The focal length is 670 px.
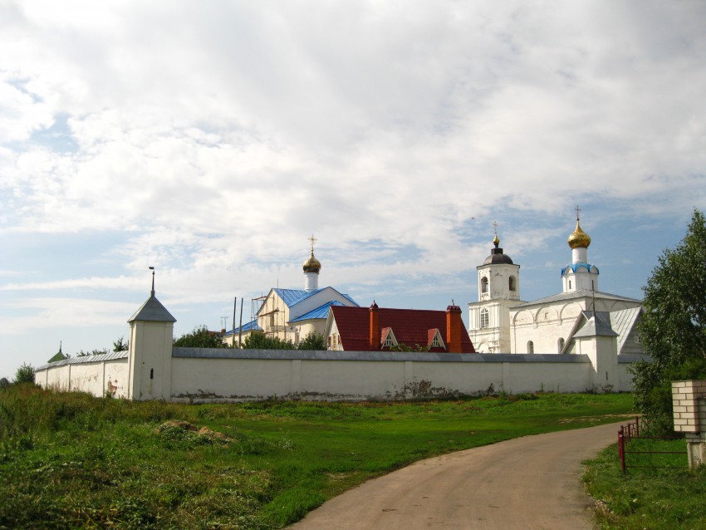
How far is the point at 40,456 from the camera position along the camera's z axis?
35.5ft

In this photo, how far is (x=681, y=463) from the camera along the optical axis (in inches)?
527

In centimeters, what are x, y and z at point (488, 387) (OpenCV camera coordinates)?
(674, 608, 3334)

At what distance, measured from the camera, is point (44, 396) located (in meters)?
21.7

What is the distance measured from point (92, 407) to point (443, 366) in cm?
1787

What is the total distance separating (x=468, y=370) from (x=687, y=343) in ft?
42.9

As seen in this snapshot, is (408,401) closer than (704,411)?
No

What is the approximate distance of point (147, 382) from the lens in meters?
27.6

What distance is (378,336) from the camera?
42.5m

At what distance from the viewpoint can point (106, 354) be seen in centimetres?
3131

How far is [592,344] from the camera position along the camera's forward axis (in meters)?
35.7

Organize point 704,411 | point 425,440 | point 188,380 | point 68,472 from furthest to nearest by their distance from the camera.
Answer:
1. point 188,380
2. point 425,440
3. point 704,411
4. point 68,472

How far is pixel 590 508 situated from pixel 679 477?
2235 mm

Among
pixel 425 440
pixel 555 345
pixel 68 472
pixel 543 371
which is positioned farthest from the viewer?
pixel 555 345

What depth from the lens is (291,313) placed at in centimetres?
5491

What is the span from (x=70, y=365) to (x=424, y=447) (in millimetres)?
26051

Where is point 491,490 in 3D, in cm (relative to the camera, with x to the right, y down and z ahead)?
(239, 390, 1162)

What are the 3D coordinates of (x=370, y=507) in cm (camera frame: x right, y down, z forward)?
(26, 375, 1035)

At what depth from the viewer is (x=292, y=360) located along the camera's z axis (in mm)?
30203

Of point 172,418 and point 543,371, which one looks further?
point 543,371

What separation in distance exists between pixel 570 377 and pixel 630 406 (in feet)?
21.4

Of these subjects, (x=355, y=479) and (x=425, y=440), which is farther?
(x=425, y=440)

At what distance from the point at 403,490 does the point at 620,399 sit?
914 inches
